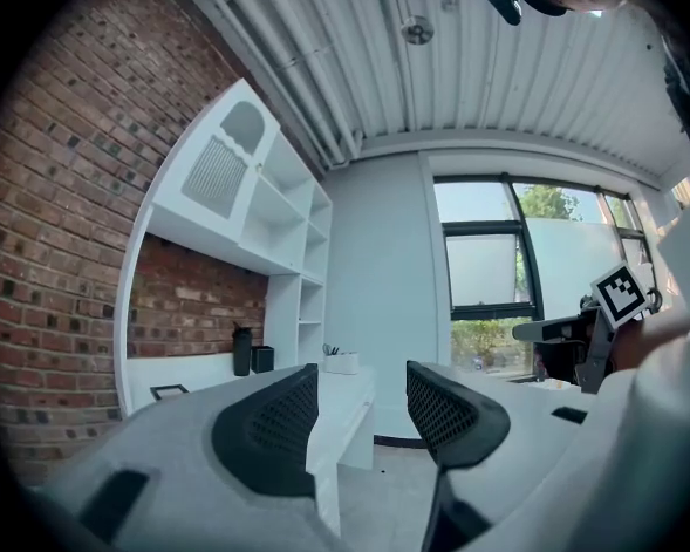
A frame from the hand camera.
The spot at pixel (337, 277) closer than 3 feet to the lens? (yes/no)
=> No.
How far does the camera sit from the spot at pixel (476, 232)?
=> About 4.7 feet.
Camera-to-spot at pixel (226, 341) range?
=> About 2.5 feet.
Tell me the distance between the spot at pixel (284, 377) and the spot at pixel (349, 120).
=> About 7.0 feet.
For the log: distance between the spot at pixel (382, 426) and the spot at pixel (476, 232)?
=> About 6.1 feet.
How far is the spot at pixel (349, 120) from where the picture was taken?
=> About 4.8 feet.
What's the z-distance of the spot at pixel (382, 426) from the camera?
=> About 3.4 feet.
How far does the camera sit from the spot at pixel (457, 329)?
=> About 4.3 feet.
